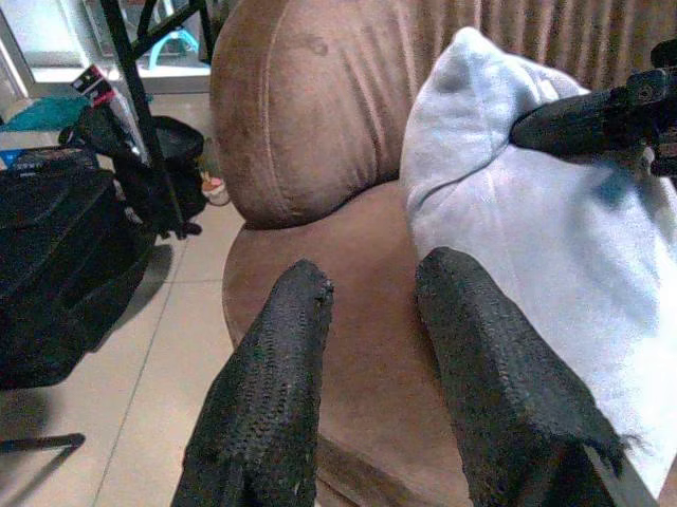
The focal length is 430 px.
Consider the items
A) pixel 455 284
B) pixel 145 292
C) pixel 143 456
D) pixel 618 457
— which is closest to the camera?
pixel 618 457

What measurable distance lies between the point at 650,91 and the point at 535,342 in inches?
7.46

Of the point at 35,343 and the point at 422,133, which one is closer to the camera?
the point at 422,133

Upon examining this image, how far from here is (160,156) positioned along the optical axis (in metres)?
1.12

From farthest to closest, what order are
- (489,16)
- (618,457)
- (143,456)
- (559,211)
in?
1. (143,456)
2. (489,16)
3. (559,211)
4. (618,457)

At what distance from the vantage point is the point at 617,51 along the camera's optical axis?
0.61 meters

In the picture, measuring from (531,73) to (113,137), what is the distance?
3.675ft

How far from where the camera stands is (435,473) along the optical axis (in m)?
0.39

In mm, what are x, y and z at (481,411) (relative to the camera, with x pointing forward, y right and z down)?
(65, 22, 24)

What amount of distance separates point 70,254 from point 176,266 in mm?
298

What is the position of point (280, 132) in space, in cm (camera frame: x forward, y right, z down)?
(54.0, -7.4, -15.0)

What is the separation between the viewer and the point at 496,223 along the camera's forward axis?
244mm

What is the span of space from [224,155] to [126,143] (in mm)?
718

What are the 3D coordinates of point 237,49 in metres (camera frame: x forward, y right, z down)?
(0.532, -0.127, -0.252)

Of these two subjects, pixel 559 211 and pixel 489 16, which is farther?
pixel 489 16

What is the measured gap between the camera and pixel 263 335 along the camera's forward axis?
70mm

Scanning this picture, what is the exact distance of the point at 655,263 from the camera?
0.22 metres

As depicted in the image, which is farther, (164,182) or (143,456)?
(164,182)

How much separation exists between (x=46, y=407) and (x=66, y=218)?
0.38 meters

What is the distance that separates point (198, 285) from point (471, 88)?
94.9 cm

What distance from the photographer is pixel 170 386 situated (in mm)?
865

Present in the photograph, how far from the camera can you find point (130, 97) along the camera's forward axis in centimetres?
98.0

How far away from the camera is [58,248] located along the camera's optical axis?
826 millimetres
